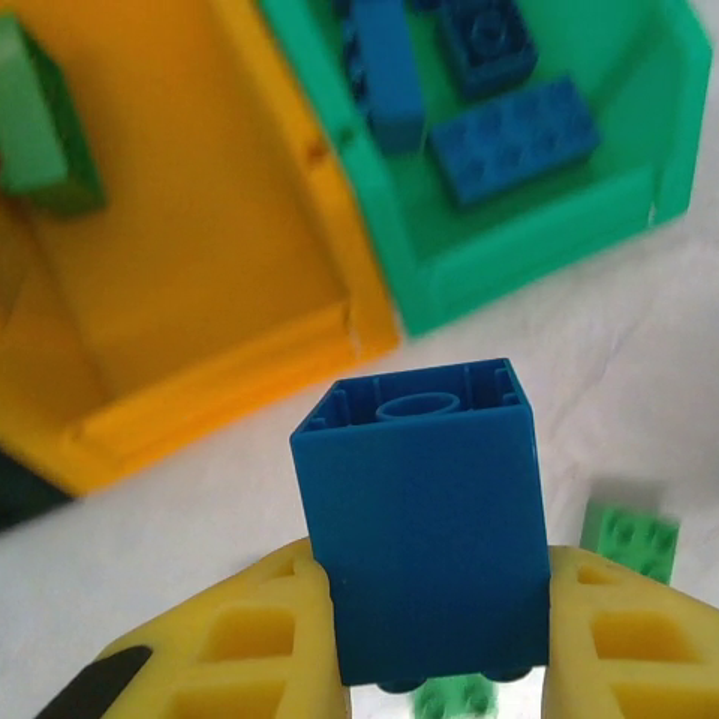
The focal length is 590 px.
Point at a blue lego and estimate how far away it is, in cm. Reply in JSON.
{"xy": [418, 480], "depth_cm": 7.8}
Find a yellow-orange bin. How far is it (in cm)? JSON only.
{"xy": [137, 322], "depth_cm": 22.9}
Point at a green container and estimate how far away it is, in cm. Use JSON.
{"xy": [635, 56], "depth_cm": 20.2}
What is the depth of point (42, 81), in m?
0.210
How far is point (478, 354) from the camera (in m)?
0.245
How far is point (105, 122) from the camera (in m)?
0.236
